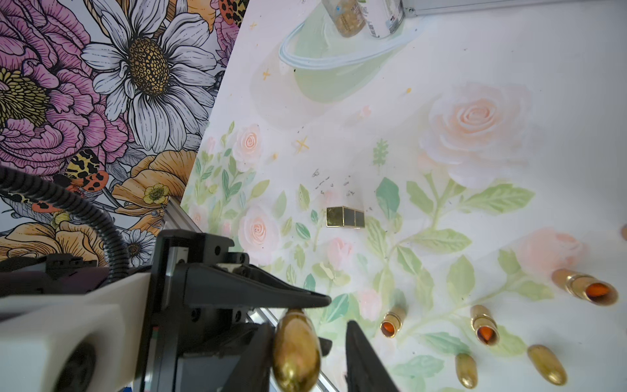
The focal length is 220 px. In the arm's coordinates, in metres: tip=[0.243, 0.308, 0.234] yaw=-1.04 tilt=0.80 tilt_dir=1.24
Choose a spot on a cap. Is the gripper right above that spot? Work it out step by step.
Cap: pixel (296, 349)
Where the gripper would land: (407, 266)
Offset right in the image ≈ 0.004 m
Offset up in the image ≈ -0.001 m
Image right, in the arm's axes = (cos(yaw), sin(yaw)) = (cos(-1.04), sin(-1.04)) = (0.506, -0.862)
Image up, in the arm's axes = (-sin(yaw), cos(yaw)) = (0.862, 0.506)
Move = offset right × image right + offset up × image up = 0.004 × (0.506, -0.862) + (-0.001) × (0.862, 0.506) = (0.001, -0.004) m
New position = tip + move = (0.243, 0.308) + (0.001, -0.004) = (0.244, 0.304) m
Length of the move = √(0.001² + (-0.004)²) = 0.004 m
Lined up (within 0.02 m)? 0.004 < 0.02, so yes
